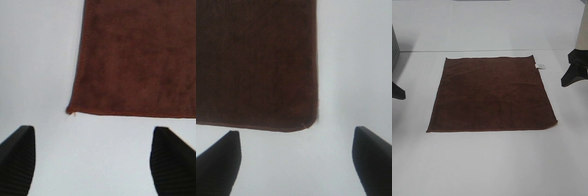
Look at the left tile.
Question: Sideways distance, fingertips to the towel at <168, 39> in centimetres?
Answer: right by 9.1 cm

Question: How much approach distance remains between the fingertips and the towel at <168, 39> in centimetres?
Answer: 20.8 cm

